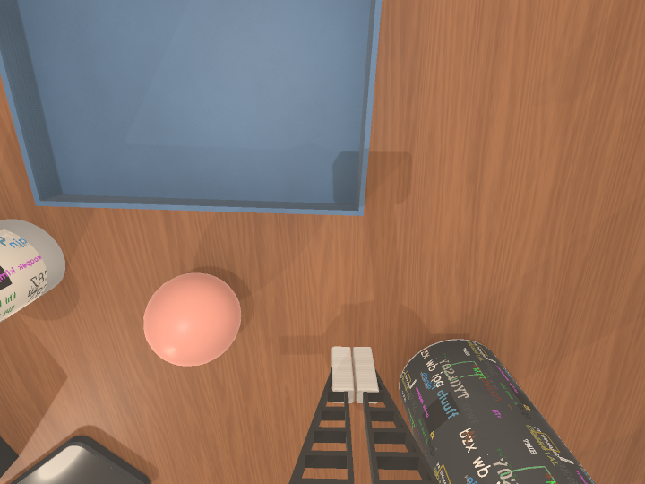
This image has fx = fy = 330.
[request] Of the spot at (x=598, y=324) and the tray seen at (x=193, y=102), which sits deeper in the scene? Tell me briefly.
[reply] The spot at (x=598, y=324), I'd say.
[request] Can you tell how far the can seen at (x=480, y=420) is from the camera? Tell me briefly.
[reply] Depth: 6.6 in.
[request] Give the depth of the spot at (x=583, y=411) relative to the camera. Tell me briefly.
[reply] About 10.2 in.
